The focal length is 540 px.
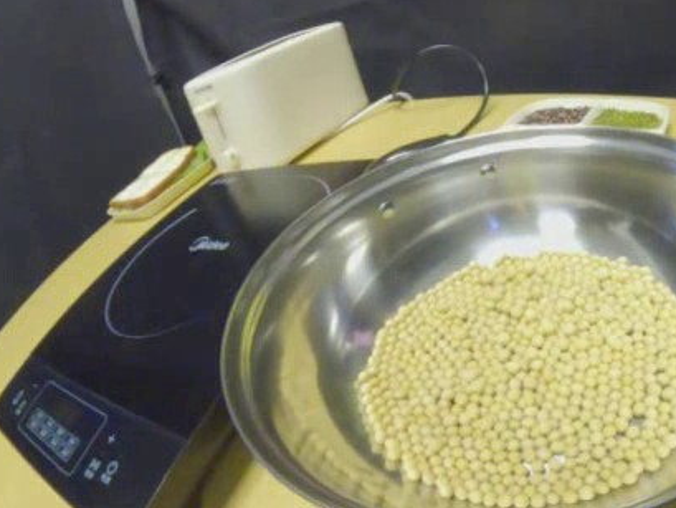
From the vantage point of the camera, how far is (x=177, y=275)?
38.1 centimetres

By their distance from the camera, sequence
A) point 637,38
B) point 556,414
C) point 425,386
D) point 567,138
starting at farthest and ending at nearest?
point 637,38
point 567,138
point 425,386
point 556,414

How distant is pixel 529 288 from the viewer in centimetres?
27.0

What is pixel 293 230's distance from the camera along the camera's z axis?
305 mm

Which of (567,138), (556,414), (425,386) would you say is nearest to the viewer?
(556,414)

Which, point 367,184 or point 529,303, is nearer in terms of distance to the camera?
point 529,303

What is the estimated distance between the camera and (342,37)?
26.90 inches

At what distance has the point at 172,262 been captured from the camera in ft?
1.322

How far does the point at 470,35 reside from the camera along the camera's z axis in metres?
0.723

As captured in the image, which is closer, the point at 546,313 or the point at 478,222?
the point at 546,313

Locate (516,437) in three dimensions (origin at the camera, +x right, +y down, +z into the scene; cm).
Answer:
(7.3, 8.8, 20.1)

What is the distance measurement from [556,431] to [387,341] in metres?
0.110

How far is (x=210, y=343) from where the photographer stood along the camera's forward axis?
29.4cm

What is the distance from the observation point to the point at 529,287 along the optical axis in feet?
0.891

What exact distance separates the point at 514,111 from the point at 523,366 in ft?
1.453

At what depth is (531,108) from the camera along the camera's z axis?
54.5 cm

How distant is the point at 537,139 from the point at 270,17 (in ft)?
2.441

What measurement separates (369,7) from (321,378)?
0.727 meters

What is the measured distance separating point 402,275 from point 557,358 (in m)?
0.114

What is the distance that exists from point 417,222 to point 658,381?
0.177 m

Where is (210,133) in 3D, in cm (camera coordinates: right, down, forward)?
(-16.0, -16.1, 60.5)

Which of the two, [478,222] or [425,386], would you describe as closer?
[425,386]

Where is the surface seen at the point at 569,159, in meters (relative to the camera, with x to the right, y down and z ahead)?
(0.129, -0.067, 0.287)
